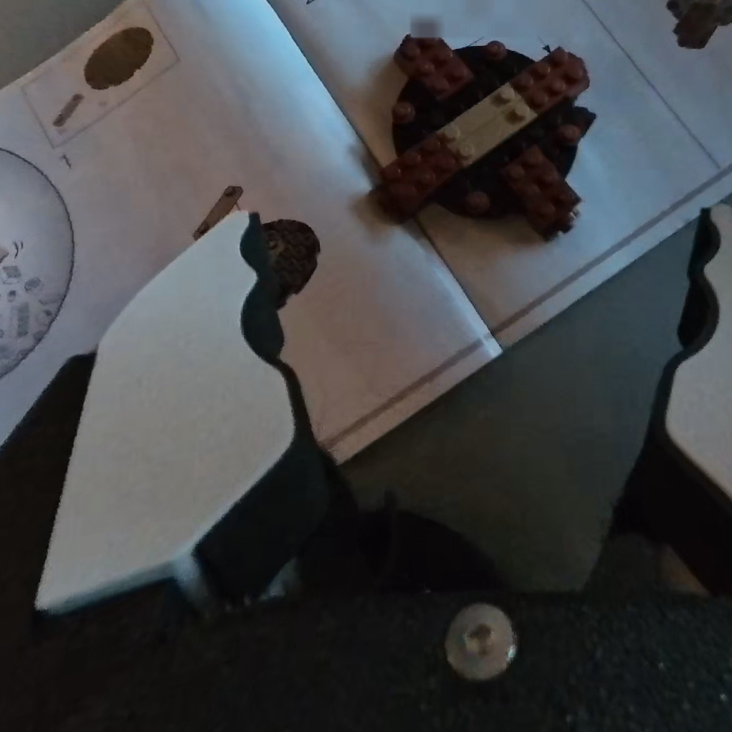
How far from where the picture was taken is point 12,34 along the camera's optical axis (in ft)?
0.72

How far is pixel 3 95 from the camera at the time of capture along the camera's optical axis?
21.9 centimetres

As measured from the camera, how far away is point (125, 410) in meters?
0.09

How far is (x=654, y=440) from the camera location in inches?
2.77

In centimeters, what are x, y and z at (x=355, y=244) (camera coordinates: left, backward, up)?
(0.2, -19.4, 4.3)

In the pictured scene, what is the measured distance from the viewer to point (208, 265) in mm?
109

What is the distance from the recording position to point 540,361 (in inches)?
7.39

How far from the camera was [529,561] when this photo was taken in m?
0.19

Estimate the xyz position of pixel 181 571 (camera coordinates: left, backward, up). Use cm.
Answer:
(1.7, -7.0, -1.9)

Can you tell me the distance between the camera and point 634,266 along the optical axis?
0.18 meters

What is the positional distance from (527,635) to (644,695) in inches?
0.40

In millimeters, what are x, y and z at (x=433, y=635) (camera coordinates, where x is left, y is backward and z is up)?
(-7, -56, -22)

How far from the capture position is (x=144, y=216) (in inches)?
8.22
